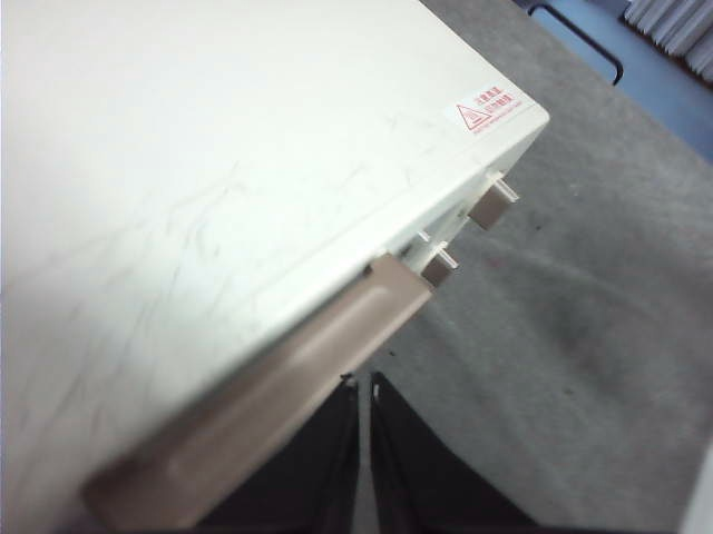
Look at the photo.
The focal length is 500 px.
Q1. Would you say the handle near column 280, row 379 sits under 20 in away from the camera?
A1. yes

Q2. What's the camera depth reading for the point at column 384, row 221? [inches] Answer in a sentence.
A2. The point at column 384, row 221 is at a depth of 8.1 in.

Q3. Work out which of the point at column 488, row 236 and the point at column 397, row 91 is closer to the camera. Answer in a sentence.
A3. Between the point at column 397, row 91 and the point at column 488, row 236, the nearer to the camera turns out to be the point at column 397, row 91.

